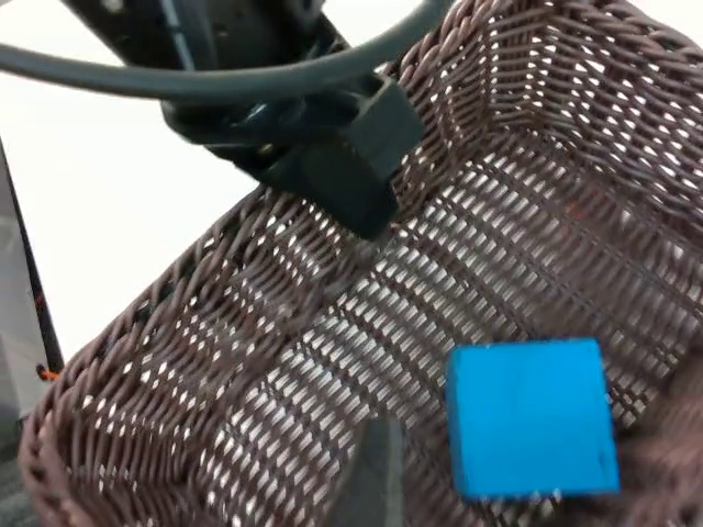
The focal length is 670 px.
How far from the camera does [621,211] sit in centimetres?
35.4

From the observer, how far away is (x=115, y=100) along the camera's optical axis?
1.701 ft

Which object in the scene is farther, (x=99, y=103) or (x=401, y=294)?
(x=99, y=103)

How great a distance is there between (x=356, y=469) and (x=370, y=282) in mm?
269

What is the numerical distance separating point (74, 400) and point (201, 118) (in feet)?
0.405

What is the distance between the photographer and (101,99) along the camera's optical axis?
0.521m

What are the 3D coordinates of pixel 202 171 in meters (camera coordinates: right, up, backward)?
(-0.106, 0.079, -0.479)

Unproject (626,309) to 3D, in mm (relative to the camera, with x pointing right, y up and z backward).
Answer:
(138, -13, -339)

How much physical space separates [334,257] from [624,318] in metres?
0.148

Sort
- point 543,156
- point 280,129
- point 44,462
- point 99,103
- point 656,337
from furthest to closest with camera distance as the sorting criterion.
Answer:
1. point 99,103
2. point 543,156
3. point 656,337
4. point 44,462
5. point 280,129

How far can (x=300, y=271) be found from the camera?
1.043 feet

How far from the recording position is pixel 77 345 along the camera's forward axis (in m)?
0.435

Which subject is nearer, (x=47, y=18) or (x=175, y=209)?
(x=175, y=209)

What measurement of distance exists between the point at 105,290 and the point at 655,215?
13.30 inches

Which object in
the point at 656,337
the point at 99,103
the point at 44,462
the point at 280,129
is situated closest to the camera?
the point at 280,129

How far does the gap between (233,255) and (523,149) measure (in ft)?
0.610

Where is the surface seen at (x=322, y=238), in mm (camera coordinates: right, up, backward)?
(-13, 21, -313)

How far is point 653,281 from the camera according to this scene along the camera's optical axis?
340 mm

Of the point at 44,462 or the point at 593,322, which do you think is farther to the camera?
the point at 593,322

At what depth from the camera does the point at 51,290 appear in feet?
1.491

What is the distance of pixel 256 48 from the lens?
218 millimetres

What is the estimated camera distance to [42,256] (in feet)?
1.533

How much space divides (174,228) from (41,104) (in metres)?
0.170
